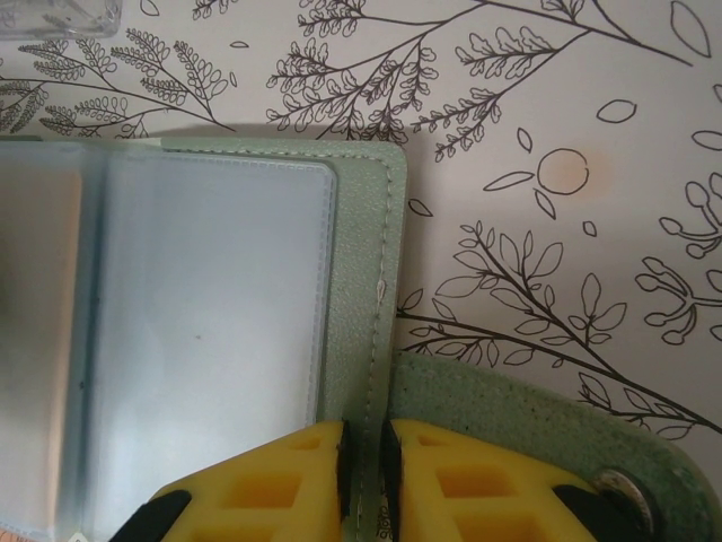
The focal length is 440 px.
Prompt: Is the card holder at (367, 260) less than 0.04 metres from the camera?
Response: no

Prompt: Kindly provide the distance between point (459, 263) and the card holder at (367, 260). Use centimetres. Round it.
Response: The vector from point (459, 263) to the card holder at (367, 260) has a length of 2 centimetres.

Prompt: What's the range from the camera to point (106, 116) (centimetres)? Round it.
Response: The distance between the lens and point (106, 116) is 11 centimetres.

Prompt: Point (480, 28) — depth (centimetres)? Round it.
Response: The camera sees point (480, 28) at a depth of 9 centimetres.

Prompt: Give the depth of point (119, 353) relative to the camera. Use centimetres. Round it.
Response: Measured from the camera, point (119, 353) is 11 centimetres away.

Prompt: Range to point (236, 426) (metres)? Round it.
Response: From the lens, point (236, 426) is about 0.10 metres away.

